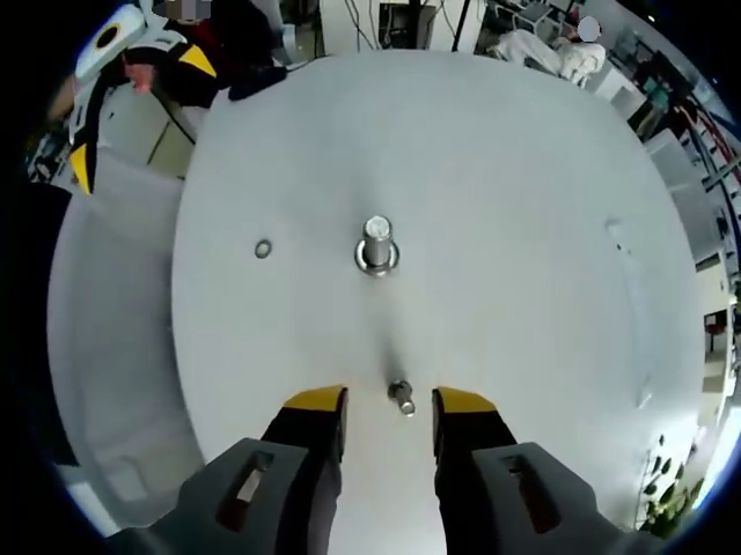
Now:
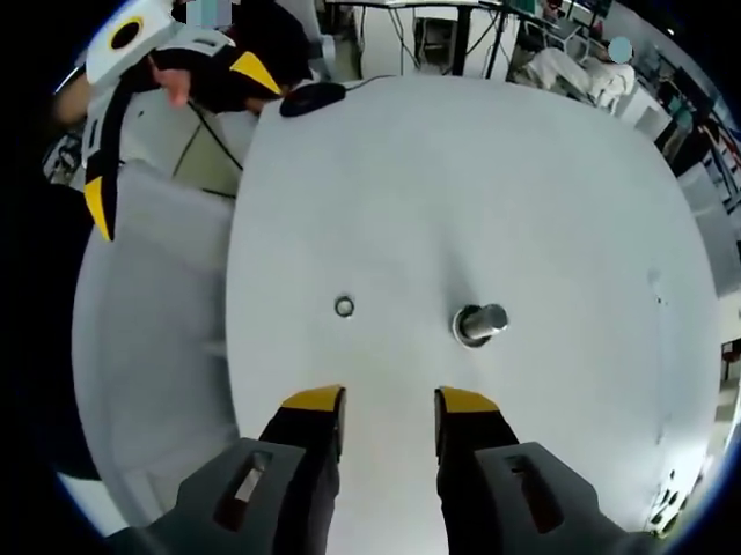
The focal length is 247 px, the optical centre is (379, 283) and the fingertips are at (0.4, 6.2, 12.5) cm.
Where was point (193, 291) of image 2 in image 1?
[148, 266]
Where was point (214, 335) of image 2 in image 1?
[166, 316]
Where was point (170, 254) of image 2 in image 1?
[129, 231]
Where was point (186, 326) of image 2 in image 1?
[142, 307]
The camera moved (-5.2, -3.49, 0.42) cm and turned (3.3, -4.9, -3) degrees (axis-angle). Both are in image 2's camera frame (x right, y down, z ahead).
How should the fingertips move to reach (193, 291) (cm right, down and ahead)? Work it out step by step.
Match in image 1: (148, 266)
Lens distortion: too large to triangulate
Depth ≈ 21.7 cm
Right of the camera ≈ -20.5 cm
Down from the camera ≈ 1.0 cm
From the fingertips = (right, down, depth) - fingertips = (-20.5, 1.0, 21.7) - (0.4, 6.2, 12.5) = (-20.9, -5.2, 9.2) cm
Would closing now pinch that exact spot? no
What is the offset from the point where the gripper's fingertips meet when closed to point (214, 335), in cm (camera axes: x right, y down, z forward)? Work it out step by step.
Match in image 1: (166, 316)
Lens distortion: too large to triangulate
Depth ≈ 21.9 cm
Right of the camera ≈ -17.7 cm
Down from the camera ≈ 5.7 cm
From the fingertips = (right, down, depth) - fingertips = (-17.7, 5.7, 21.9) - (0.4, 6.2, 12.5) = (-18.1, -0.5, 9.4) cm
Would closing now pinch that exact spot? no
